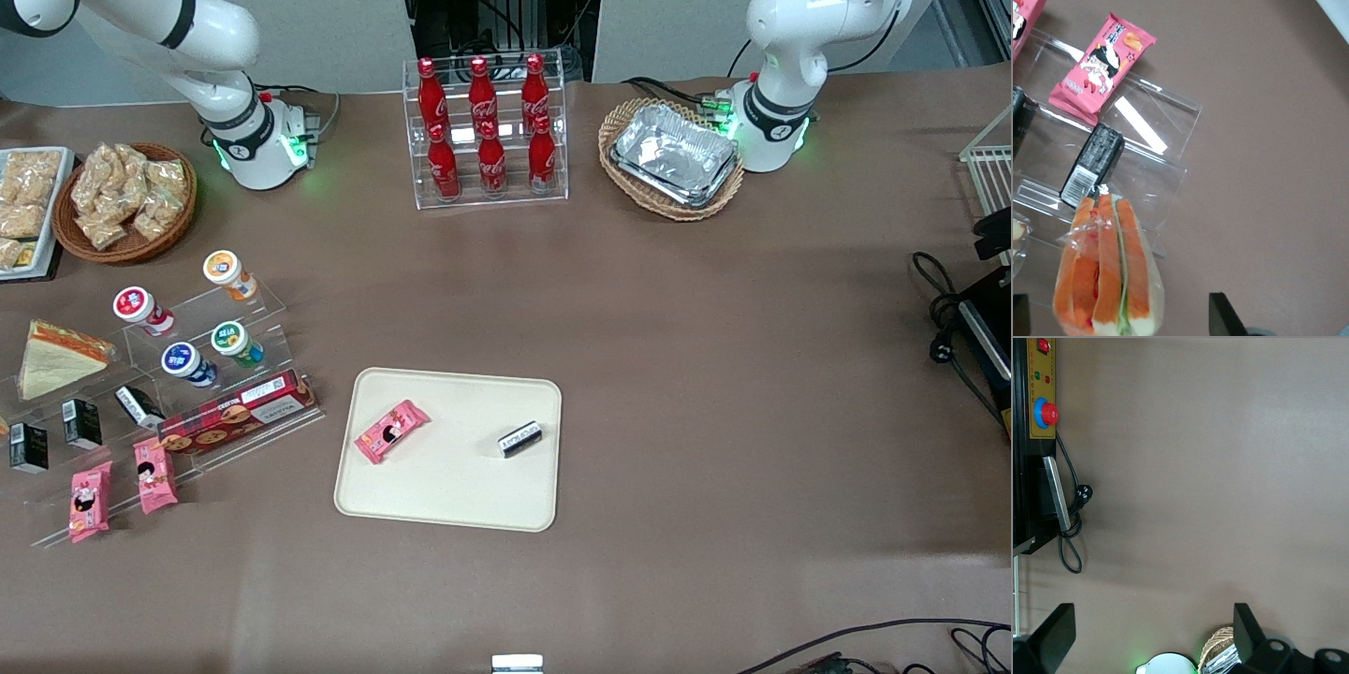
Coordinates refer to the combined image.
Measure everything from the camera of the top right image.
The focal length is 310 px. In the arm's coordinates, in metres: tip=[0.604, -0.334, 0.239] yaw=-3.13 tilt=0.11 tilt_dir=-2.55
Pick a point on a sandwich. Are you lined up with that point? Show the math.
Sandwich: pixel (1110, 295)
Spot straight below the gripper: (1121, 296)
Gap right in the image ≈ -0.006 m
Gap up in the image ≈ -0.001 m
Image right, in the arm's axes = (cos(yaw), sin(yaw)) = (cos(-3.13), sin(-3.13)) = (-1.000, -0.012)
Image up, in the arm's axes = (-sin(yaw), cos(yaw)) = (0.012, -1.000)
Move = gap right × image right + gap up × image up = -0.006 × (-1.000, -0.012) + (-0.001) × (0.012, -1.000) = (0.006, 0.001) m
New position = tip + move = (0.604, -0.334) + (0.006, 0.001) = (0.610, -0.333) m
Distance to move = √(0.006² + 0.001²) = 0.006 m
Lined up (within 0.02 m)? 0.006 < 0.02, so yes
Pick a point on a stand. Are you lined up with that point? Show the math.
Stand: pixel (1157, 162)
Spot straight below the gripper: (1121, 296)
Gap right in the image ≈ 0.055 m
Gap up in the image ≈ 0.072 m
Image right, in the arm's axes = (cos(yaw), sin(yaw)) = (cos(-3.13), sin(-3.13)) = (-1.000, -0.012)
Image up, in the arm's axes = (-sin(yaw), cos(yaw)) = (0.012, -1.000)
Move = gap right × image right + gap up × image up = 0.055 × (-1.000, -0.012) + 0.072 × (0.012, -1.000) = (-0.054, -0.073) m
New position = tip + move = (0.604, -0.334) + (-0.054, -0.073) = (0.550, -0.407) m
Distance to move = √((-0.054)² + (-0.073)²) = 0.091 m
Lined up (within 0.02 m)? 0.091 ≥ 0.02, so no
